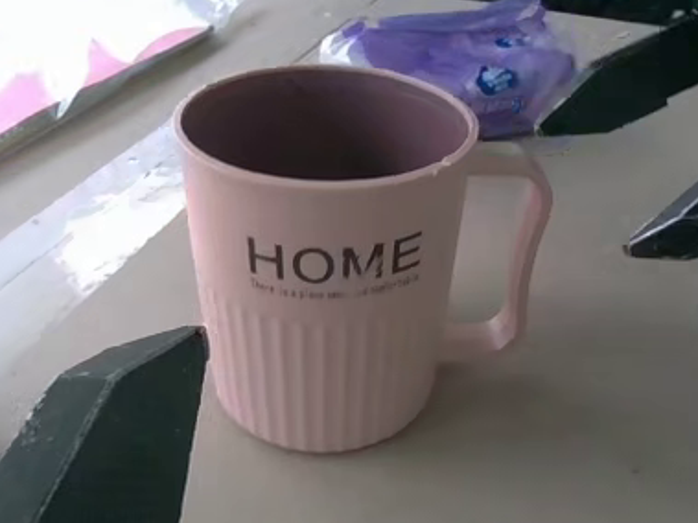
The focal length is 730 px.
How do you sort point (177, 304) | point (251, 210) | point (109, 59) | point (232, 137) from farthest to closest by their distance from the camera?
point (109, 59) > point (177, 304) > point (232, 137) > point (251, 210)

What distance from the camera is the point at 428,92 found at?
0.713 feet

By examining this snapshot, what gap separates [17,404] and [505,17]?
0.318m

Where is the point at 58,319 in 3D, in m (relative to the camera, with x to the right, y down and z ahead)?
(-0.110, 0.023, 0.281)

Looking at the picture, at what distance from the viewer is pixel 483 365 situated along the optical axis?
25.2cm

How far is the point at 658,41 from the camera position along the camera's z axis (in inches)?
9.74

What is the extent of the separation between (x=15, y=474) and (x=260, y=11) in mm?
590

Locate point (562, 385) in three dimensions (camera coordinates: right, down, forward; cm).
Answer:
(7.3, 4.3, 24.2)

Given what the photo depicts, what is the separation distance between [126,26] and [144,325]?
0.871 ft

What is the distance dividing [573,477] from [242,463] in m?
0.100

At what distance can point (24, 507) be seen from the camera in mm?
61

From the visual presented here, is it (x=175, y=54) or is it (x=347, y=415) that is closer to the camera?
(x=347, y=415)

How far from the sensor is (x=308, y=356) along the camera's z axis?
20.0 centimetres

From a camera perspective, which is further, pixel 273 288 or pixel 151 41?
pixel 151 41

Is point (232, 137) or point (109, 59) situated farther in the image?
point (109, 59)

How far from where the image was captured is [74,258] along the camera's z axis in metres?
0.316

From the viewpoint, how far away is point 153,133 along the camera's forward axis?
426mm

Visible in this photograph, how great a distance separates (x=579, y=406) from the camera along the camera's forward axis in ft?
0.772

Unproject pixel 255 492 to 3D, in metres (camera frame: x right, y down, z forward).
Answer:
(-0.027, 0.067, 0.206)

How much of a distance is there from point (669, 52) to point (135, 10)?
14.01 inches

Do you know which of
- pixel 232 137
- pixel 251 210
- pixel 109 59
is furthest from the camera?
pixel 109 59

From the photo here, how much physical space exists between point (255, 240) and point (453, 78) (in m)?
0.237

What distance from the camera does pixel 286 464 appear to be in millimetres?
215
